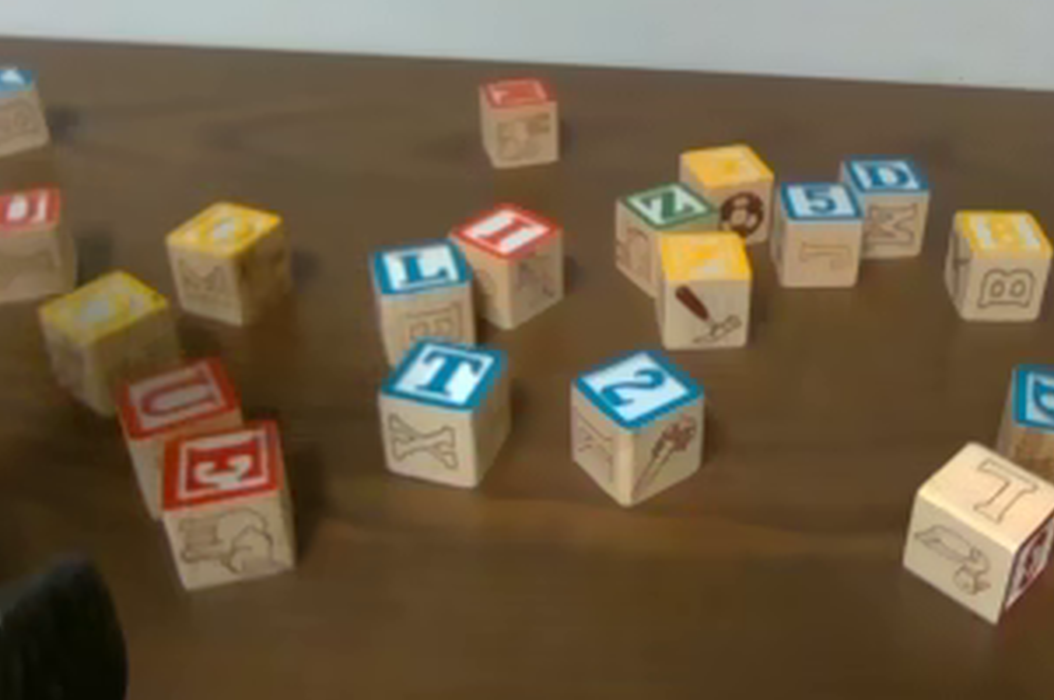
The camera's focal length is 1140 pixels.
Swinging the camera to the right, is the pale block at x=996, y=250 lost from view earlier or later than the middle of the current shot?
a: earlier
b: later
b

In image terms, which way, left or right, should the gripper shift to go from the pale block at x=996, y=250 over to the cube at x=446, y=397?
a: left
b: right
a

